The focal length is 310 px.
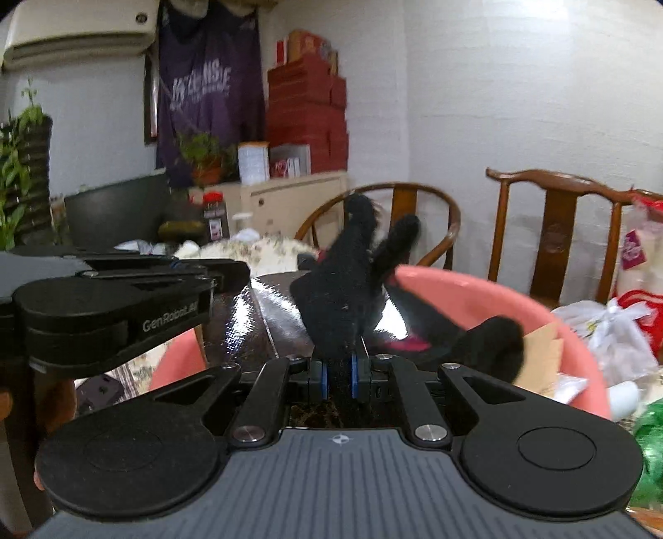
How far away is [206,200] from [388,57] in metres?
1.165

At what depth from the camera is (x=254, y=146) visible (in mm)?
1156

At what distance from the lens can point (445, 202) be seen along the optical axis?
1212 mm

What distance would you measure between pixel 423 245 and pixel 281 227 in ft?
2.168

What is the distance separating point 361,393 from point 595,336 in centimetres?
38.4

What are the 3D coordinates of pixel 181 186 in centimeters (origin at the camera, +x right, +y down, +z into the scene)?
(-73.8, -37.6, 125.8)

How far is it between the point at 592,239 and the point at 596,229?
47 mm

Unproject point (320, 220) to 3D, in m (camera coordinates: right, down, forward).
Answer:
(-0.099, -0.218, 1.403)

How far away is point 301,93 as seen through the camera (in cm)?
125.8

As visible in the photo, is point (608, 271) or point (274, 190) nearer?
point (608, 271)

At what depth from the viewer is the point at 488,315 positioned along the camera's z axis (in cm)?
32.0

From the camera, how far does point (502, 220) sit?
891mm

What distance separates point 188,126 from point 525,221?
5.578 feet

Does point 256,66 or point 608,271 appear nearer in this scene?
point 608,271

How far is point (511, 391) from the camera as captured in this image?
69mm

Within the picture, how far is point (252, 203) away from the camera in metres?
1.125

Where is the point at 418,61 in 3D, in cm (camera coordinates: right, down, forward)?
(36.0, -97.1, 120.1)

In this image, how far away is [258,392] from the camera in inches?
2.89

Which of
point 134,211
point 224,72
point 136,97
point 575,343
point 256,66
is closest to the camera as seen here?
point 575,343

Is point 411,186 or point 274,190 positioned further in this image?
point 411,186

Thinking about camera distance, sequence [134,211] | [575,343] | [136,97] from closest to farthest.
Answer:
[575,343], [134,211], [136,97]

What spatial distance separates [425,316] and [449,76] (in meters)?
1.344

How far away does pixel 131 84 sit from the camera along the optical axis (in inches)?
45.53
